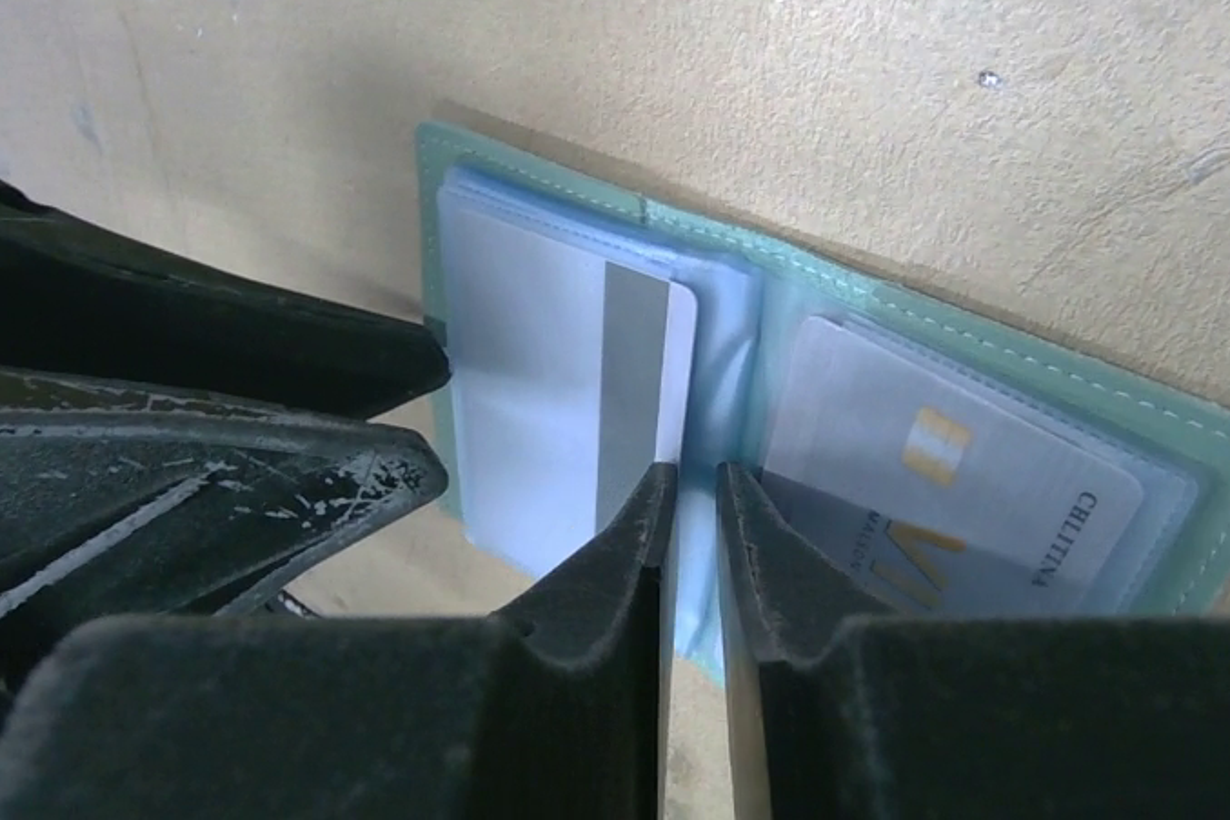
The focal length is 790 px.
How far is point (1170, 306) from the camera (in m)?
0.10
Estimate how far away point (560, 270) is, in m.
0.15
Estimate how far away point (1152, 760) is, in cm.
3.1
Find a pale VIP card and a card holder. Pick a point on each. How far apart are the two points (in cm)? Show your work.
Pale VIP card: at (971, 515), depth ≈ 12.3 cm
Card holder: at (1190, 466), depth ≈ 10.6 cm
Offset in the image plane ≈ 2.6 cm
Depth offset = 12.3 - 10.6 = 1.7 cm
Total distance = √(offset in the image plane² + depth offset²) = √(2.6² + 1.7²) = 3.1 cm
